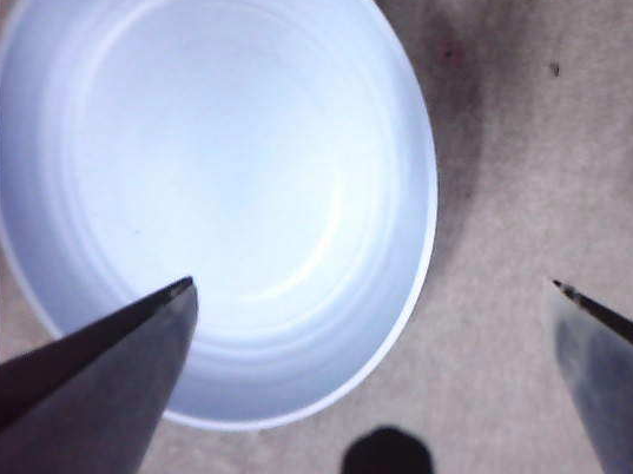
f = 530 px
Q1. How should I move — left/right, up/down — so the gripper aims at the blue plate at (218, 156)?
A1. 6.9 centimetres to the left; 0.4 centimetres up.

Q2. How far ahead of the fingertips is the blue plate at (218, 156), measured along the gripper's pointing direction?
A2. 10.1 centimetres.

